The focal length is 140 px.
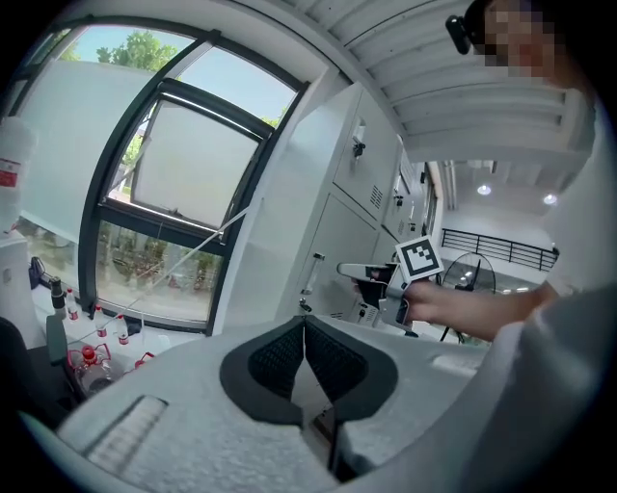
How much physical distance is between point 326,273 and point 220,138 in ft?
3.482

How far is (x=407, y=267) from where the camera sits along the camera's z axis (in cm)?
21.1

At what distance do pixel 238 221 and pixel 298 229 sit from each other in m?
0.657

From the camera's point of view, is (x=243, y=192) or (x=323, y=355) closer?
(x=323, y=355)

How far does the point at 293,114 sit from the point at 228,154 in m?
0.569

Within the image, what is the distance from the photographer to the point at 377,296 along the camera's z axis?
28.1 centimetres

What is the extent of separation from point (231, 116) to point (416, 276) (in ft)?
3.958

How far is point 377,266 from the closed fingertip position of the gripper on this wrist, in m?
0.186

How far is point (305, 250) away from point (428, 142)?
6.533 ft

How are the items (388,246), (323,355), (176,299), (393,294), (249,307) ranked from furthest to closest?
(176,299) > (388,246) > (249,307) > (393,294) > (323,355)

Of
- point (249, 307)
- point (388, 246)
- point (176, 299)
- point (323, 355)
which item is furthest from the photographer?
point (176, 299)

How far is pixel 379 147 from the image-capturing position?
0.436m

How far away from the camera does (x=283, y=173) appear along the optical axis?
0.542 m

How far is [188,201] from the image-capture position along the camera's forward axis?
0.735 metres

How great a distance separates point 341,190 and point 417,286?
28.4 centimetres

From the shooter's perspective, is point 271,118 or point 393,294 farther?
point 271,118

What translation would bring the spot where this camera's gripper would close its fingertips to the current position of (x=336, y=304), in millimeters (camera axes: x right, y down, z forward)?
(87, 139, 330)

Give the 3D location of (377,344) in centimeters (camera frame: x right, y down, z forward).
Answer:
(3.7, 5.3, 6.4)

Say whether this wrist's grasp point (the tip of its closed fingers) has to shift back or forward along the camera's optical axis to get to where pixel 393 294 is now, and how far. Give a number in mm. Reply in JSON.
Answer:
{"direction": "forward", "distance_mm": 105}

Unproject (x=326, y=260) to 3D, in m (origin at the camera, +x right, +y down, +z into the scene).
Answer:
(0.050, 0.041, 0.375)

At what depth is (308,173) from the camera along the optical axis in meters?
0.387

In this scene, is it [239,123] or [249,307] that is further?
[239,123]

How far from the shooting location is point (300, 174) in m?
0.422

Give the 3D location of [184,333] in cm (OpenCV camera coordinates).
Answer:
(-86.2, 62.8, 74.5)

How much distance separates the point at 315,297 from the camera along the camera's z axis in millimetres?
377

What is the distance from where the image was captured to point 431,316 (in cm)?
18.9

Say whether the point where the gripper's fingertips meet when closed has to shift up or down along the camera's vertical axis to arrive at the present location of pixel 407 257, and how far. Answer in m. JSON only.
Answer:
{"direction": "up", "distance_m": 0.032}
